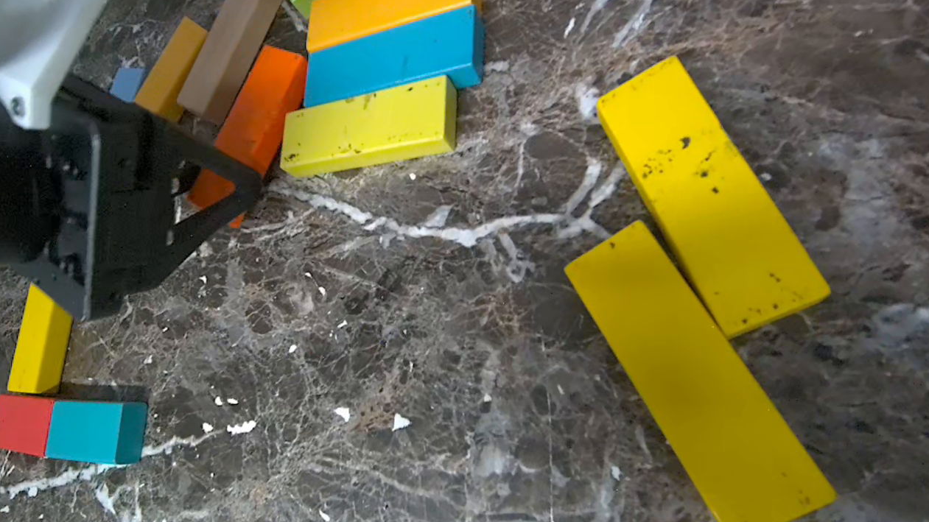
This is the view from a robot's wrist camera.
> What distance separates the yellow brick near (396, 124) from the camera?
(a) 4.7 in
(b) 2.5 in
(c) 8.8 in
c
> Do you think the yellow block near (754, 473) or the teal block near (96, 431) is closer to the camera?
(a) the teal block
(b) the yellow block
b
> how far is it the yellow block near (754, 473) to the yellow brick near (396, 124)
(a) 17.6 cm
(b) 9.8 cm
a
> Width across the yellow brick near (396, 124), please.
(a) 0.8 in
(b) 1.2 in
b
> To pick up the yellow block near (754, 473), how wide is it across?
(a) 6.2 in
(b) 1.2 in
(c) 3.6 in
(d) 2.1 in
b
